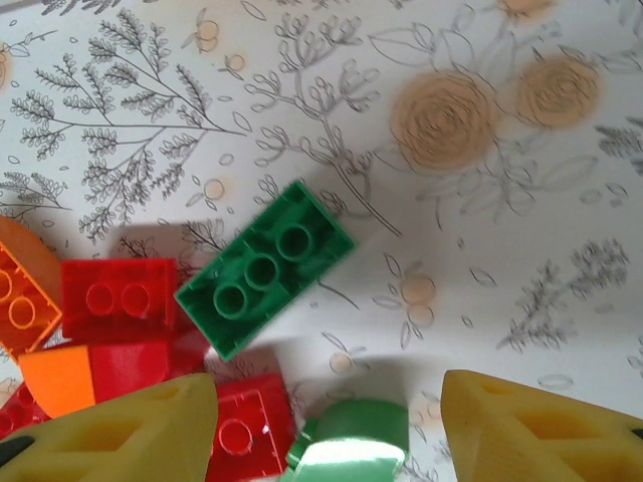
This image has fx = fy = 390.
Is the separation between the small green plastic lego brick seen at (293,243) and the tool tip below 100 millimetres?
=> Yes
